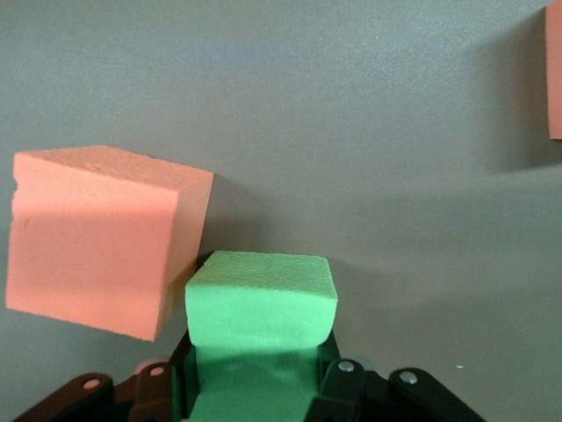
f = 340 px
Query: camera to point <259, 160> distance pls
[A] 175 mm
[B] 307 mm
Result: [A]
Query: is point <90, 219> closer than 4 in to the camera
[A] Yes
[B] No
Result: [B]
